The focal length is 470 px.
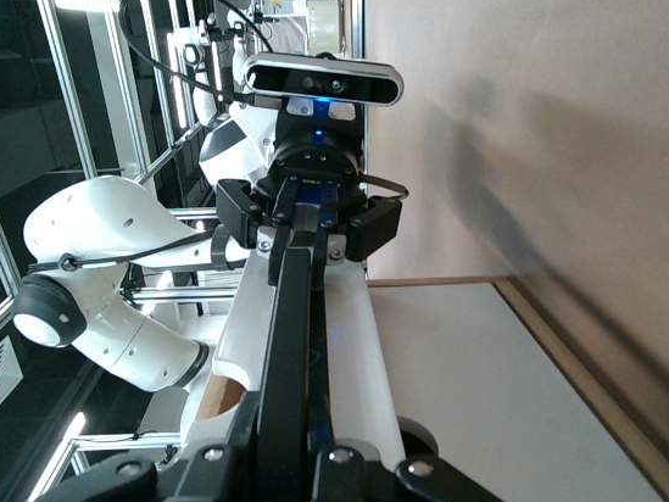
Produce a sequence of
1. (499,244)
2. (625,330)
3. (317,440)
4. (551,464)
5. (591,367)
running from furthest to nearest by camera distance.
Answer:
1. (499,244)
2. (591,367)
3. (625,330)
4. (551,464)
5. (317,440)

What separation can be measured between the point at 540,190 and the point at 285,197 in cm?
16.2

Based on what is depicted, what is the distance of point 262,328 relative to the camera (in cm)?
22.8

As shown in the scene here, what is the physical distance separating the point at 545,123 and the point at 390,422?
214 mm

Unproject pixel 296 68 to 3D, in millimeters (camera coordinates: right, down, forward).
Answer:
(-25, -119, 306)

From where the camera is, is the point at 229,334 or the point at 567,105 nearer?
the point at 229,334

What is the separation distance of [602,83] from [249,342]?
0.211 metres

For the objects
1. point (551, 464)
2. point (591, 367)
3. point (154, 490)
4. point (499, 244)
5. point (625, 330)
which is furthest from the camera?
point (499, 244)

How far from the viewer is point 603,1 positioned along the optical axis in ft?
0.745

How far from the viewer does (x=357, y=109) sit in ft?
1.067

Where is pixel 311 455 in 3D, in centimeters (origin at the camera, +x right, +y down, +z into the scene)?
(-0.6, 5.4, 12.5)

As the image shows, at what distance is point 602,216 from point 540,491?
13.3 centimetres

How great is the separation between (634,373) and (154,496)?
20.9cm

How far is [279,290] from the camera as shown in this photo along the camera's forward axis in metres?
0.194

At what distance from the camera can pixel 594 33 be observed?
236 millimetres

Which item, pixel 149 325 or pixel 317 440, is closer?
pixel 317 440

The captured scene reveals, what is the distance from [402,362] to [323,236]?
8.4 centimetres

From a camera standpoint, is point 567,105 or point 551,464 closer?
point 551,464

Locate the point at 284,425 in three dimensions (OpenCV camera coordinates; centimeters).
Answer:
(-1.4, 4.9, 13.2)

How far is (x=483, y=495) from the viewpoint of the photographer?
103 millimetres

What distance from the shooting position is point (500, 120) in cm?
36.7

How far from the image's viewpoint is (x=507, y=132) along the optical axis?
1.153ft

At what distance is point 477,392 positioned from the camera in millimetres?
237
